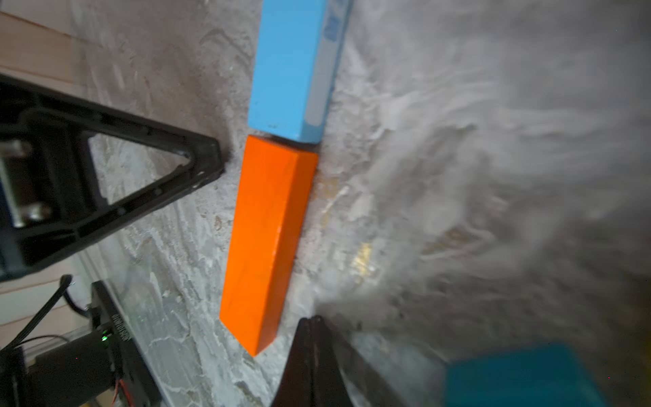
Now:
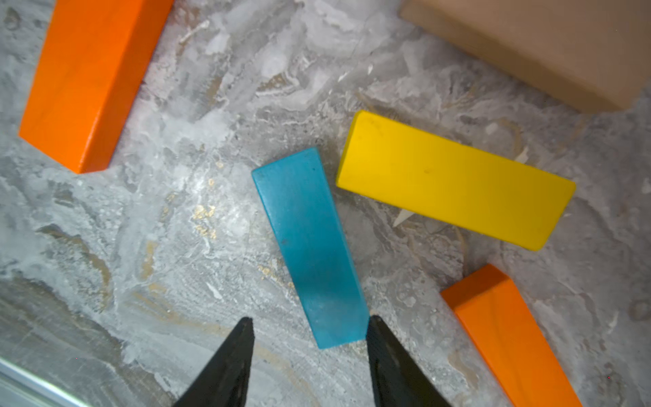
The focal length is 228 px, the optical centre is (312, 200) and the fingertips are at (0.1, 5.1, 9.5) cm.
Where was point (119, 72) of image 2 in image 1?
[275, 263]
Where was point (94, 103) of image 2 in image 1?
[259, 294]
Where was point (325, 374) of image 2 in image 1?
out of view
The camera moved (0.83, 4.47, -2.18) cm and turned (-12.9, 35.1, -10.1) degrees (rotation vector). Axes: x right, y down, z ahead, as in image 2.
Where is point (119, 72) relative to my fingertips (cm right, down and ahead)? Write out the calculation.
Same point in image 1: (275, 263)
Lens distortion: small, but non-square pixels can throw off triangulation
Depth by eye: about 8.9 cm
Right of the camera: about -7.6 cm
Down from the camera: about -4.7 cm
From the fingertips = (right, down, depth) - fingertips = (-7.6, -4.7, 8.9) - (0.1, 5.1, 9.5) = (-7.7, -9.8, -0.6) cm
Between the fingers? no
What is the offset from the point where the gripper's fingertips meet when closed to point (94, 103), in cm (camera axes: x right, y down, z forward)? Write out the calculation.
Same point in image 1: (259, 294)
Lens distortion: small, but non-square pixels can throw off triangulation
Depth by eye: about 9.1 cm
Right of the camera: about -8.7 cm
Down from the camera: about -3.6 cm
From the fingertips = (right, down, depth) - fingertips = (-8.7, -3.6, 9.1) - (0.1, 5.1, 9.5) = (-8.8, -8.7, -0.4) cm
Between the fingers? no
